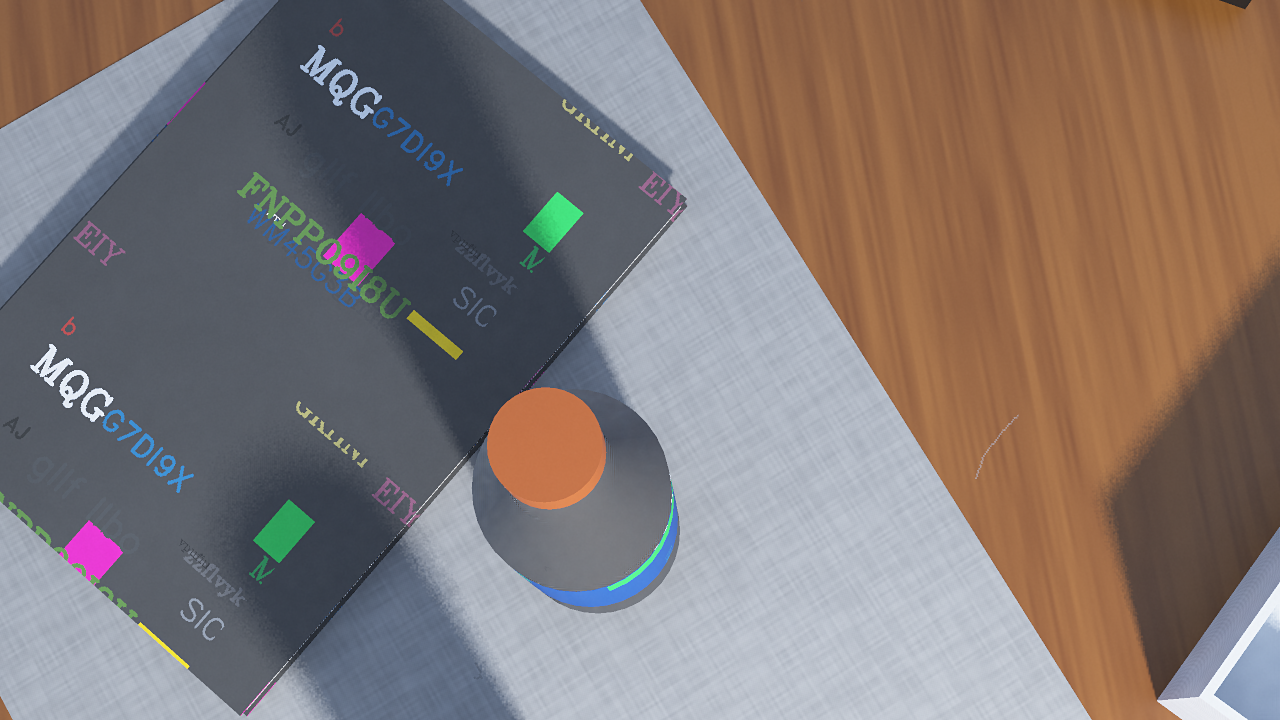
**What's the camera's distance to the bottle at pixel [577, 498]? In centimeters, please. A rough figure will do.**
56 cm

**Please tell me the depth of the spot at [106, 242] as seen from the camera. In centimeters, please. A rough figure will do.**
79 cm

**How far do you reckon the bottle at pixel [577, 498] is from the spot at [202, 632]? In centimeters, please. A rough figure will do.**
26 cm

